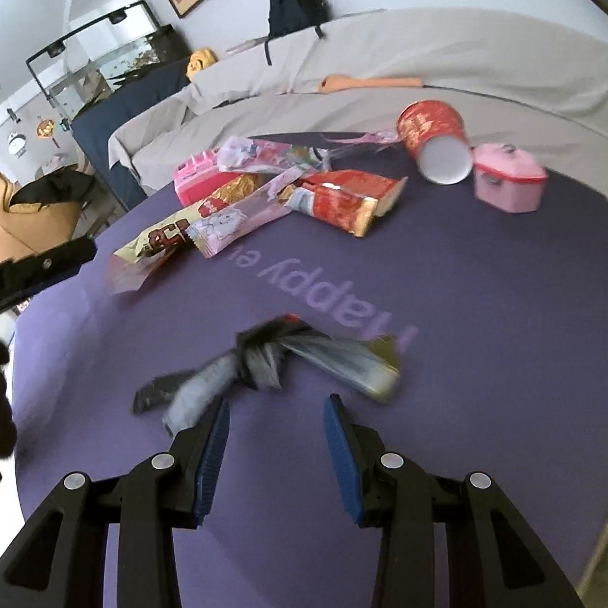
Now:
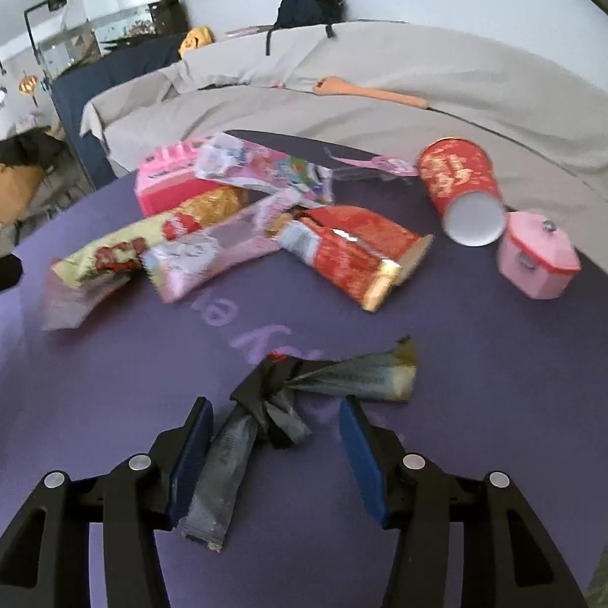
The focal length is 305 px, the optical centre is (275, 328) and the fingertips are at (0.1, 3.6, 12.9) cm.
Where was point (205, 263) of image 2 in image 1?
[233, 226]
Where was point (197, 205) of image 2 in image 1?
[223, 190]
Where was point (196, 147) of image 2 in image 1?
[217, 152]
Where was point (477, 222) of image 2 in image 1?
[448, 162]
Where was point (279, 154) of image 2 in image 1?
[283, 145]
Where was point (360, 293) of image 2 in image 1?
[349, 224]
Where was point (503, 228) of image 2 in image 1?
[472, 163]
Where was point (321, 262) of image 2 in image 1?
[318, 210]
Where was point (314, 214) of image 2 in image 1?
[310, 178]
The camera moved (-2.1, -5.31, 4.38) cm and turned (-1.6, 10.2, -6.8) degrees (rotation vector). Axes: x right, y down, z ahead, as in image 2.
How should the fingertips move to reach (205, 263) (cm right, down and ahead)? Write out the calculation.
In image 1: (233, 226)
Lens distortion: too large to triangulate
Estimated depth ≈ 17.4 cm
Right of the camera ≈ -4.2 cm
Down from the camera ≈ -3.8 cm
Offset = (right, down, depth) - fingertips = (-4.2, -3.8, 17.4) - (0.1, 3.6, 12.9) = (-4.3, -7.4, 4.5) cm
If I closed now, would that point be between the fingertips? no
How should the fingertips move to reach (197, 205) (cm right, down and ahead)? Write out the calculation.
In image 1: (223, 190)
Lens distortion: too large to triangulate
Estimated depth ≈ 19.5 cm
Right of the camera ≈ -5.5 cm
Down from the camera ≈ -8.6 cm
Offset = (right, down, depth) - fingertips = (-5.5, -8.6, 19.5) - (0.1, 3.6, 12.9) = (-5.6, -12.2, 6.6) cm
If I closed now, would that point be between the fingertips? no
